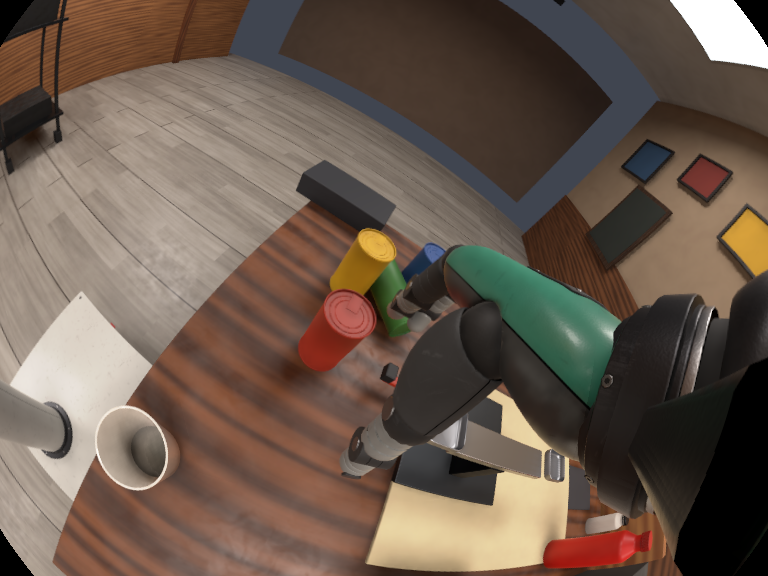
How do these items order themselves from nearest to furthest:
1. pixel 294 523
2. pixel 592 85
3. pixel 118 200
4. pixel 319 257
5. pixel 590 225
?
1. pixel 294 523
2. pixel 319 257
3. pixel 118 200
4. pixel 590 225
5. pixel 592 85

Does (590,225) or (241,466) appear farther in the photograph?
(590,225)

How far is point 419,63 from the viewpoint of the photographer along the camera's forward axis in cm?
396.5

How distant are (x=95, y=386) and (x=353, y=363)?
74.7 cm

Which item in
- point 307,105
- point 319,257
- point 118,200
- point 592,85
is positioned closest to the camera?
point 319,257

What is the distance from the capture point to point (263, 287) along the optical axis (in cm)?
37.3

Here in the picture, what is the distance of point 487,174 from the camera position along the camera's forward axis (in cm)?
510.4

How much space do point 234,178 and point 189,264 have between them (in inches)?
29.81

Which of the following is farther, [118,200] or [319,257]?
[118,200]

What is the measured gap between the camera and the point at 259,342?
1.065 feet

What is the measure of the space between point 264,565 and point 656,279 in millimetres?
2679

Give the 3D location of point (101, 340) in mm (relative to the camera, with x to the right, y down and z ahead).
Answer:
(-808, 150, 470)

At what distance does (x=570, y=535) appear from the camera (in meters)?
0.34

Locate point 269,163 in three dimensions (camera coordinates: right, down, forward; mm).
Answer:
(-853, -928, 1769)

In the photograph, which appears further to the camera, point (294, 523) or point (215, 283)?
point (215, 283)

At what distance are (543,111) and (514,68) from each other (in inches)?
39.50

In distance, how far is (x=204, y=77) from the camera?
214.4 centimetres

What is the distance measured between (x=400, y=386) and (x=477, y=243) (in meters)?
2.85

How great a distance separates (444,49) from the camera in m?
3.65

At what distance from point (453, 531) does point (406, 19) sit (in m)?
6.26

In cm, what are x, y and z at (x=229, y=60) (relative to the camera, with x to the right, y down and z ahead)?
(-250.9, -369.4, 282.8)

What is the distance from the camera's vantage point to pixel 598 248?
2.17 metres

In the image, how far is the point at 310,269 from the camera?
438 millimetres
